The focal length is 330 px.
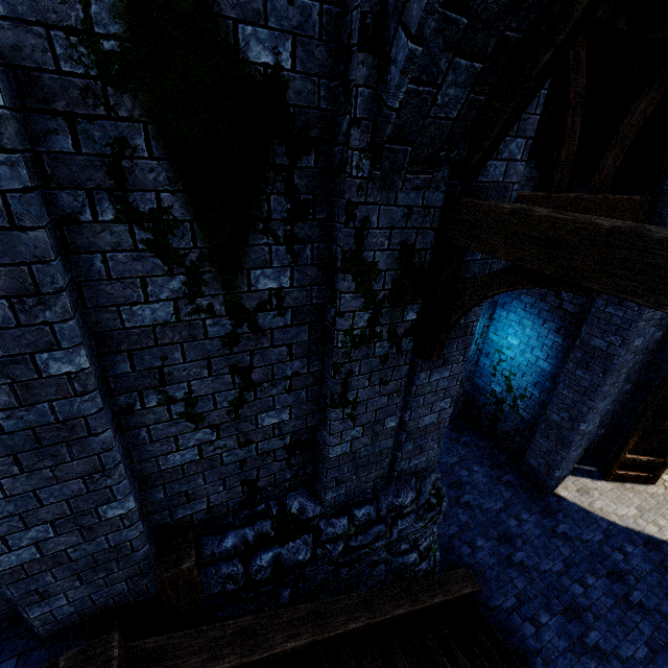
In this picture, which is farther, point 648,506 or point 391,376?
point 648,506

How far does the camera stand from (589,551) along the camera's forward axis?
287 inches

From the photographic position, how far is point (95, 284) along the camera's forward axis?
2307 millimetres

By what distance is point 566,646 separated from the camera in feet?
19.0

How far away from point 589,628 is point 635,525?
3237 millimetres

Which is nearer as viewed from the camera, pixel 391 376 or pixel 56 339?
pixel 56 339

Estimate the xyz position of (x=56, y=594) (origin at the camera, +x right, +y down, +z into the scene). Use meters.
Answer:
(-2.48, 2.33, 2.98)

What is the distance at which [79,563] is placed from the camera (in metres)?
2.94

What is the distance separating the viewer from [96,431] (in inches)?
97.6

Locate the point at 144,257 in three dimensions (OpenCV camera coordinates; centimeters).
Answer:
(-134, -54, 237)

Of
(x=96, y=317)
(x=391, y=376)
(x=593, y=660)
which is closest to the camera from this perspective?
(x=96, y=317)

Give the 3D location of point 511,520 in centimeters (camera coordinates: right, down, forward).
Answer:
(417, 436, 782)

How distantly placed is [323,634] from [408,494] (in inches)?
75.3

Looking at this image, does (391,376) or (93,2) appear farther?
(391,376)

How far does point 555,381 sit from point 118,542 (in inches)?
349

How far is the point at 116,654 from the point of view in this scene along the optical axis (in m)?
2.53

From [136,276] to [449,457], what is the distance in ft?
30.3

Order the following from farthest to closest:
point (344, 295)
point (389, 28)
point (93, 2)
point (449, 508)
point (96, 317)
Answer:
point (449, 508) > point (344, 295) > point (96, 317) > point (389, 28) > point (93, 2)

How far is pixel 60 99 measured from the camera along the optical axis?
6.05ft

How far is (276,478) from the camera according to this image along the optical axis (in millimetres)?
4039

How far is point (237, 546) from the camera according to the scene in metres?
3.83

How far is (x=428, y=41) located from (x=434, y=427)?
408 centimetres

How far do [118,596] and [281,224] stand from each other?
3.96m
